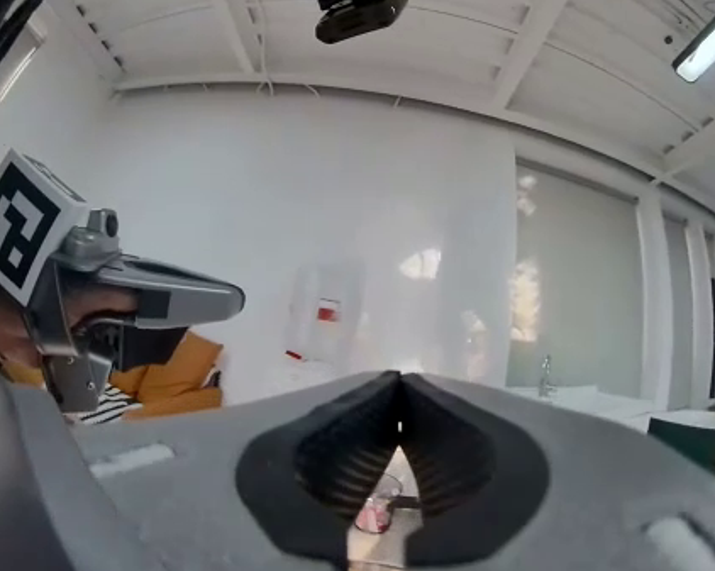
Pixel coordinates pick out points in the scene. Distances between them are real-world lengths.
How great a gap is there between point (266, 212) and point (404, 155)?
1057mm

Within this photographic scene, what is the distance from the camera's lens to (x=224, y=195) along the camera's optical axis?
1703mm

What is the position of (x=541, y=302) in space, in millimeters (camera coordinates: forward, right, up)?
(1646, 1382, -167)

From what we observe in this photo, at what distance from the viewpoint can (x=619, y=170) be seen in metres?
1.540

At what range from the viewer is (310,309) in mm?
1278

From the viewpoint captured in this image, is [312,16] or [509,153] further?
[509,153]

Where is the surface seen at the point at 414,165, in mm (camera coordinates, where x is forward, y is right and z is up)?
(1653, 395, 858)

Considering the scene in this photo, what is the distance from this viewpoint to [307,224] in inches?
64.46

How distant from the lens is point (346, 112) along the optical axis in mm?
1745

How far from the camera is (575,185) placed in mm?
1749

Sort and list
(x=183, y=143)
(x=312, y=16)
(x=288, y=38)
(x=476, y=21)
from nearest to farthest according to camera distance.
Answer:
1. (x=476, y=21)
2. (x=312, y=16)
3. (x=288, y=38)
4. (x=183, y=143)

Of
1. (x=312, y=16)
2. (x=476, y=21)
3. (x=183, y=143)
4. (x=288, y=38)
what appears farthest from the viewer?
(x=183, y=143)

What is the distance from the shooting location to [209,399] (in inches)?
56.00

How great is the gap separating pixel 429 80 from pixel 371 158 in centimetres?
82.4

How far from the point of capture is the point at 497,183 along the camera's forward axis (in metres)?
1.606

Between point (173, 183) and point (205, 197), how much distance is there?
0.380m

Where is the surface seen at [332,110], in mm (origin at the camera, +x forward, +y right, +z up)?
(1754, -232, 1377)

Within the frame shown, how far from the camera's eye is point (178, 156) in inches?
70.14

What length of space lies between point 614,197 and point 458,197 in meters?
1.916

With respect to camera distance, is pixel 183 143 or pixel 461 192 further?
pixel 183 143

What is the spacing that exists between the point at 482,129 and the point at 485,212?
0.772 m

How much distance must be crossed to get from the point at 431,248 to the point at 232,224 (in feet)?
4.446

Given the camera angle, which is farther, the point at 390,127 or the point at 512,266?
the point at 390,127
